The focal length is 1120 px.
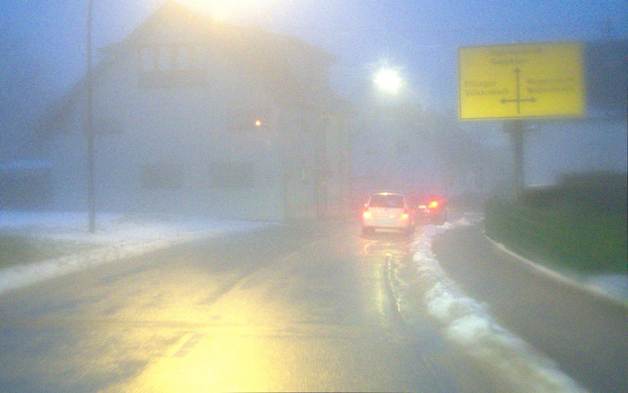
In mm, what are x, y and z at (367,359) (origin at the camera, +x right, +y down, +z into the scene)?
(479, 1418, 9590)

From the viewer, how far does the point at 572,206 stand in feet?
81.5

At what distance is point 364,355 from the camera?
33.4 ft

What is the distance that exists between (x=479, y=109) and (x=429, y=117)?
111cm

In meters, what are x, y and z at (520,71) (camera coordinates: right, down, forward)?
(4.65, -2.68, 24.99)

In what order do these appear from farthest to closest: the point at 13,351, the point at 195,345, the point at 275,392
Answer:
the point at 195,345
the point at 13,351
the point at 275,392

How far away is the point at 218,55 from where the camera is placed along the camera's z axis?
168ft

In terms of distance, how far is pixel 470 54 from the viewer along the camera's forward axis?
25.2m

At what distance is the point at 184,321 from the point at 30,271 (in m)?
5.77

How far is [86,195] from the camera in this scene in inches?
2089

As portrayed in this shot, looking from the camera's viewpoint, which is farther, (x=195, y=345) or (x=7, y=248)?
(x=7, y=248)

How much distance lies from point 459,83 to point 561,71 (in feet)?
7.41

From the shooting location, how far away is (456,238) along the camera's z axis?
2534cm

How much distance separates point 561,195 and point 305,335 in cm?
1541

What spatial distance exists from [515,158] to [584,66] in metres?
2.48

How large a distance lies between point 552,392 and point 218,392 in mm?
2371

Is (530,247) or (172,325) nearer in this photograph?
(172,325)

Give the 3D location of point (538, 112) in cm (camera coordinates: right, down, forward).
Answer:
(503, -176, 2490)

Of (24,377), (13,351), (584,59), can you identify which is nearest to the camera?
(24,377)

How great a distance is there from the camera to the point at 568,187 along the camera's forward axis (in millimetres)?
24918

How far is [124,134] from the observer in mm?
52530

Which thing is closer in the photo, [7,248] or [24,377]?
[24,377]

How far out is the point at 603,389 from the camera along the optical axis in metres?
8.06
